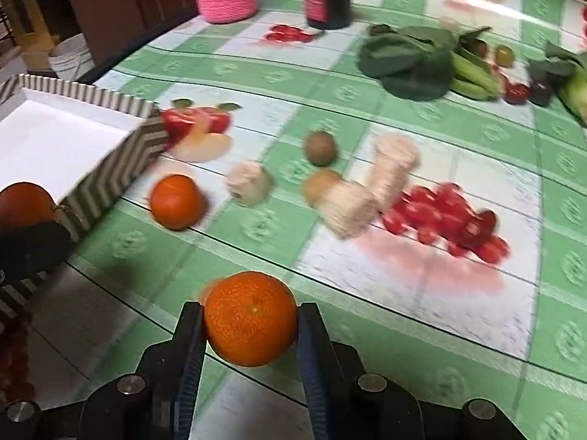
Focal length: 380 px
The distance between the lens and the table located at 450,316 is 6.4 inches.
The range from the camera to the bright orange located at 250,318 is 4.2 inches.
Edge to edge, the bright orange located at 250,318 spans 1.1 inches.
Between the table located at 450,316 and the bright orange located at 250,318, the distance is 4.6 inches.
